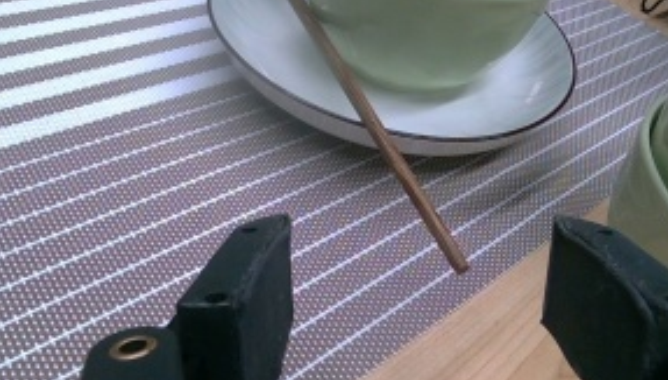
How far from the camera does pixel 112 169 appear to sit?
204 millimetres

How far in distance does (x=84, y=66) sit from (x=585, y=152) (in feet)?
0.81

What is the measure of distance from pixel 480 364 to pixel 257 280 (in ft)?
0.38

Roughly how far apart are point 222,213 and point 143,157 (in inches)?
1.69

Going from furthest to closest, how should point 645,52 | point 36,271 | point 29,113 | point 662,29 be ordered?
point 662,29 → point 645,52 → point 29,113 → point 36,271

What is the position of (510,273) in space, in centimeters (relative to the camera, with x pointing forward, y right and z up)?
(19.3, 7.0, -3.3)

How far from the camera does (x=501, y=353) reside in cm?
16.9

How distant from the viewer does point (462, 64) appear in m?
0.22

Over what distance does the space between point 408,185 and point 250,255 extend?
93mm

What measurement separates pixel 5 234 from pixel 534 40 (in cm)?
25.8

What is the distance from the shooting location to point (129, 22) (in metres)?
0.27

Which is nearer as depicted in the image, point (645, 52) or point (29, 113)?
point (29, 113)

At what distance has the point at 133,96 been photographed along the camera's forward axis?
234 millimetres

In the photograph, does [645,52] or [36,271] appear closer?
[36,271]

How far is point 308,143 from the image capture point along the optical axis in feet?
0.75

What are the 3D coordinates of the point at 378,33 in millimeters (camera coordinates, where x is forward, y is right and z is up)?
(209, 18, 63)

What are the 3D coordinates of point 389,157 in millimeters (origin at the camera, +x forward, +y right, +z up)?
(176, 20, 11)

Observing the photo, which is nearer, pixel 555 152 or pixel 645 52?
pixel 555 152

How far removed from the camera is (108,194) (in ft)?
0.64

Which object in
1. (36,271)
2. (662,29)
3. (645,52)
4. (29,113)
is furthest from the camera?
(662,29)

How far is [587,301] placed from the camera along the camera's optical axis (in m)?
0.08

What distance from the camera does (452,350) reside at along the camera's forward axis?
16.8cm

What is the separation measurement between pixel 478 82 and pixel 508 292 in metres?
0.12
